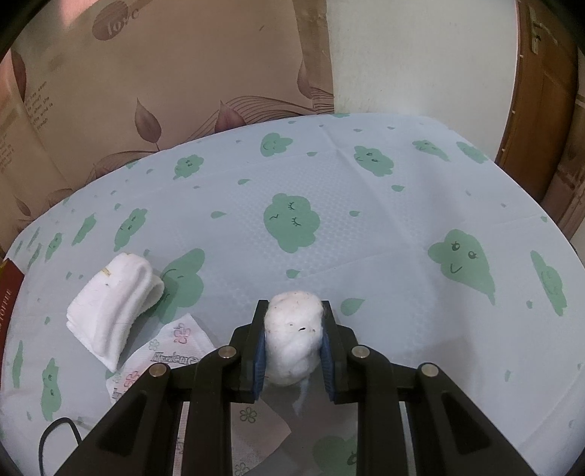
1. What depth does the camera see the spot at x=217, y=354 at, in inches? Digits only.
3.0
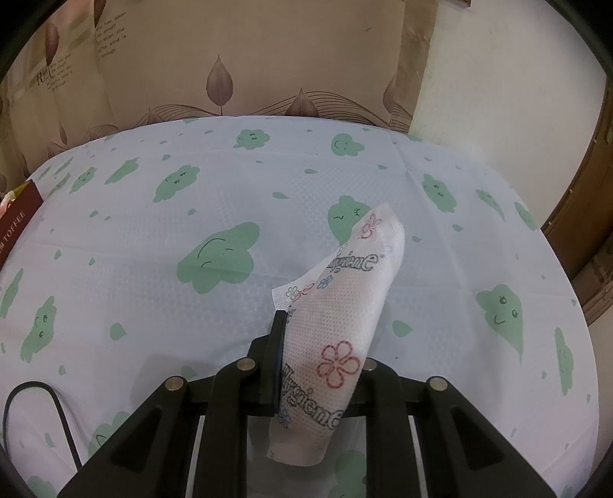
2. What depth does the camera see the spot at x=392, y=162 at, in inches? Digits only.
10.3
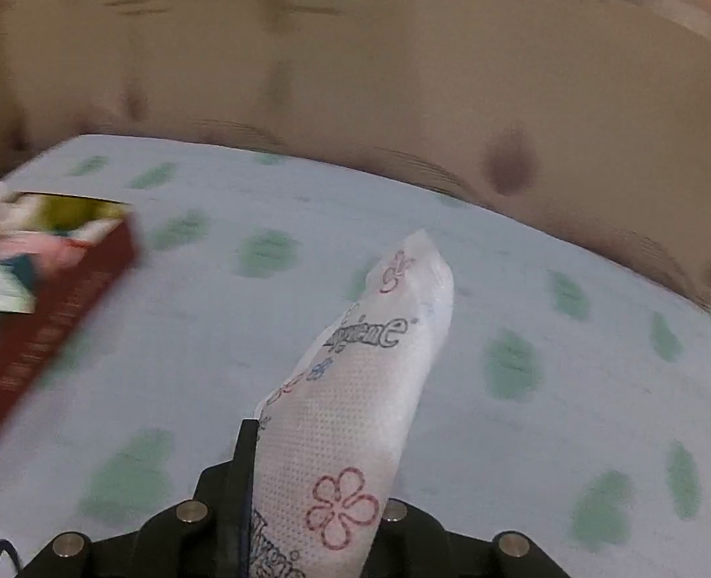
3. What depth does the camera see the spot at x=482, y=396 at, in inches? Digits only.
10.1
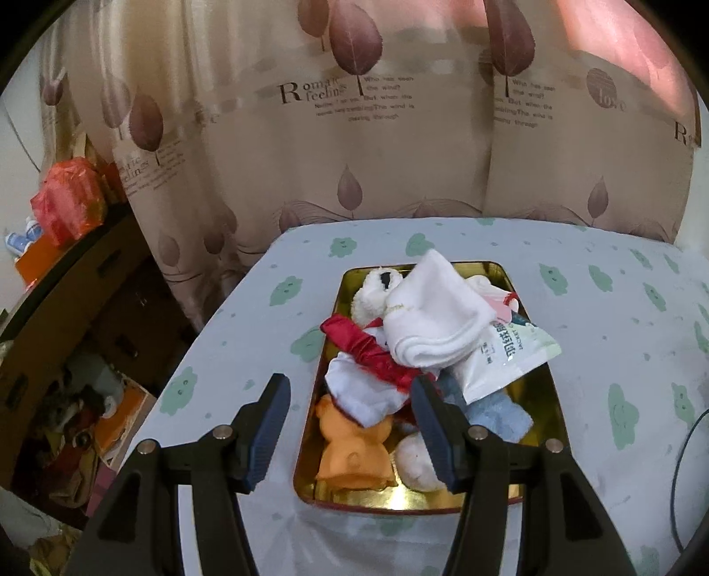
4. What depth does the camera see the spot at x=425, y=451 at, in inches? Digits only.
5.9
